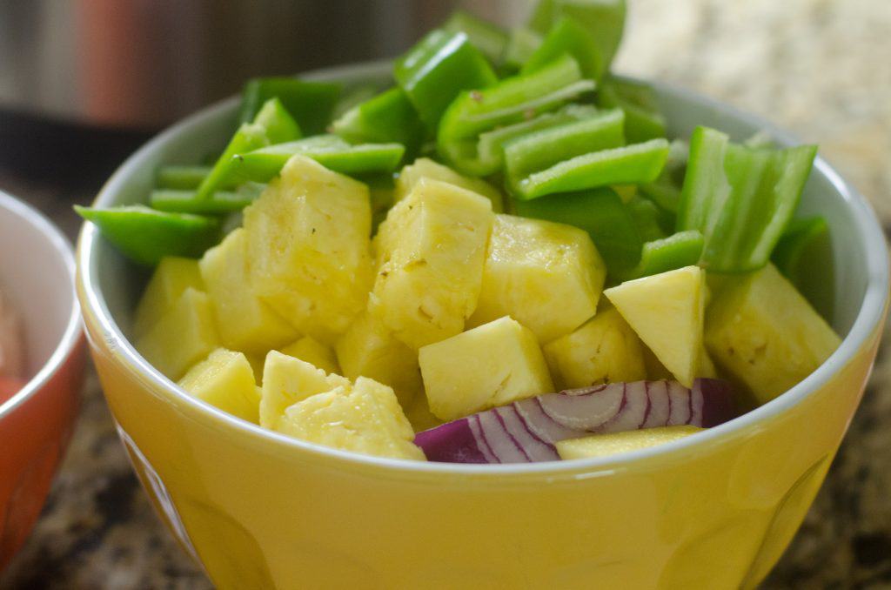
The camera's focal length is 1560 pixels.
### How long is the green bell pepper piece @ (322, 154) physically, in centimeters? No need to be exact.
approximately 3 cm

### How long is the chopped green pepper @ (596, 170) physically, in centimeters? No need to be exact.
approximately 3 cm

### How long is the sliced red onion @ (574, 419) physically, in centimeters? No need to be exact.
approximately 6 cm

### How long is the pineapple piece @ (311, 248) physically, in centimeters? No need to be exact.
approximately 4 cm

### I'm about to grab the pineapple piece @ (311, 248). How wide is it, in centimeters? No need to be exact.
approximately 2 cm

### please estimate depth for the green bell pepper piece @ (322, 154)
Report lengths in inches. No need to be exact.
approximately 12 in

